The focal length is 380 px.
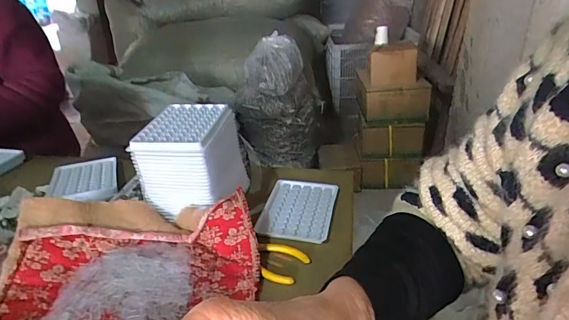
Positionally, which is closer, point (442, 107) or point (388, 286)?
point (388, 286)

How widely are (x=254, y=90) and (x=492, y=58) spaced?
98.8 centimetres

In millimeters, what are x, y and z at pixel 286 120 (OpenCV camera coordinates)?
(8, -189, 1795)

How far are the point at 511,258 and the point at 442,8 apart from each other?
7.310ft

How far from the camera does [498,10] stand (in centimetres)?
114.3

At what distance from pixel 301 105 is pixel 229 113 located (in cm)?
137.8

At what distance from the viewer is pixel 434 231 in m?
0.312

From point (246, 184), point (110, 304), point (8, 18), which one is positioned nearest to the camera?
point (110, 304)

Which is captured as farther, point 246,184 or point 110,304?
point 246,184

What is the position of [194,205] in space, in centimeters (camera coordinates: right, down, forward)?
(-11.3, 5.7, 47.0)

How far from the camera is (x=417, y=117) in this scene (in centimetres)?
179.4

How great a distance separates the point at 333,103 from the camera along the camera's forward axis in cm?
285.8

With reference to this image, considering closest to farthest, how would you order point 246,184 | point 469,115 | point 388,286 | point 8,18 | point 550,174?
1. point 550,174
2. point 388,286
3. point 246,184
4. point 8,18
5. point 469,115

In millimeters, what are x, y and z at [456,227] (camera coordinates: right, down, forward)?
(141, 56, 309)

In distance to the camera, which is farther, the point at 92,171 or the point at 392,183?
the point at 392,183

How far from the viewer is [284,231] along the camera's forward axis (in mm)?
484

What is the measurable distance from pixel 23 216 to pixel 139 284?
16.2cm

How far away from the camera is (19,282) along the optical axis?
399mm

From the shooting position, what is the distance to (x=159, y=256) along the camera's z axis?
43.4 centimetres

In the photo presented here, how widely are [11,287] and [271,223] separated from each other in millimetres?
292

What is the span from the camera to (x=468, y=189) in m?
0.291

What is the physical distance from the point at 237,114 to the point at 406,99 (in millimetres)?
789

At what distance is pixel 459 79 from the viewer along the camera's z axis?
1.464 metres
